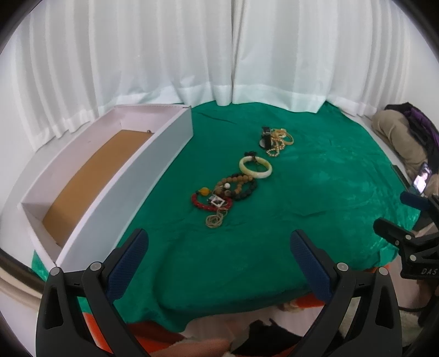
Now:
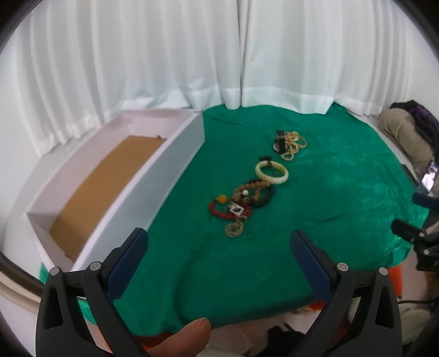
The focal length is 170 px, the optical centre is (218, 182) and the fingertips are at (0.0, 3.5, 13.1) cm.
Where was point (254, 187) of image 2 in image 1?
[236, 181]
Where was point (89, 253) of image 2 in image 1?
[73, 240]
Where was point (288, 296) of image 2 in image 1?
[265, 289]
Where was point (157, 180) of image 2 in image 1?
[142, 172]
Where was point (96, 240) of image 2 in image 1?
[82, 229]
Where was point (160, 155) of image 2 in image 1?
[146, 148]
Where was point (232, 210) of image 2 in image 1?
[213, 202]
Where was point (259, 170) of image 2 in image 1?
[243, 164]
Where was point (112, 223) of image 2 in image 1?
[97, 212]
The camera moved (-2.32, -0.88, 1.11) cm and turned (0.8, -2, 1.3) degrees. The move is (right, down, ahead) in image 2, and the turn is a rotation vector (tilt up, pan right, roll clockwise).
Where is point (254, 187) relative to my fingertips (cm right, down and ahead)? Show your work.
In image 1: (236, 181)
Lens distortion: small
Without the rotation = (236, 181) rotated by (-0.8, 2, -1.3) degrees = (242, 183)
Shift in x = 242 - 254 = -12 px
Pixels from centre = 242 - 218 = 24 px
Depth = (focal length · move right - pixels from centre · move ahead) / shift = (170 · (-2.32) - 24 · 1.11) / (-12) = (-394.4 - 26.64) / (-12) = -421.04 / (-12) = 35.1 cm
Right of the camera ≈ 7.7 cm
Down from the camera ≈ 1.2 cm
Offset = (right, down, depth) - fingertips = (7.7, 1.2, 35.1) - (0.0, 3.5, 13.1) = (7.7, -2.3, 22.0) cm
Between the fingers? no
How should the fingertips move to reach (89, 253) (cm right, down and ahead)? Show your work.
In image 1: (73, 240)
Lens distortion: too large to triangulate
Depth by eye ≈ 16.2 cm
Right of the camera ≈ -17.2 cm
Down from the camera ≈ 9.5 cm
Offset = (right, down, depth) - fingertips = (-17.2, 9.5, 16.2) - (0.0, 3.5, 13.1) = (-17.2, 6.0, 3.1) cm
Between the fingers? no
